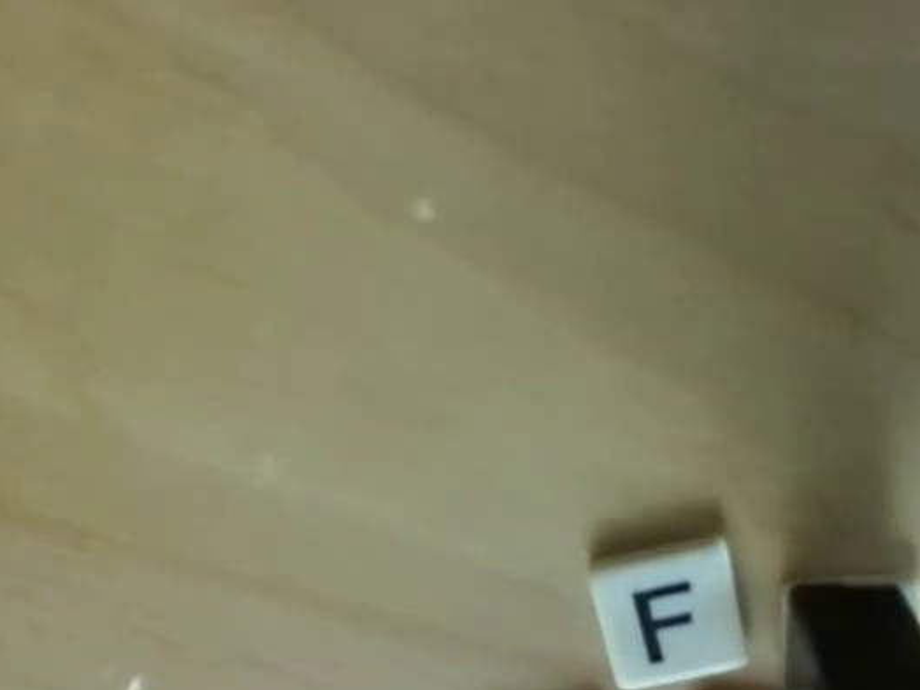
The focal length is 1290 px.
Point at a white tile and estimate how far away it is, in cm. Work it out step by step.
Location: (664, 594)
Edges: (601, 630), (740, 601)
Span in the image = sqrt((740 - 601)^2 + (630 - 601)^2) = 142 px
Real span ≈ 1.9 cm
Depth = focal length * real span / span in the image = 1290 * 1.9 / 142 = 17.3 cm
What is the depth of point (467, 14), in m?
0.146
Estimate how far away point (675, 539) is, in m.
0.172
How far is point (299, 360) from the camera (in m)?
0.162
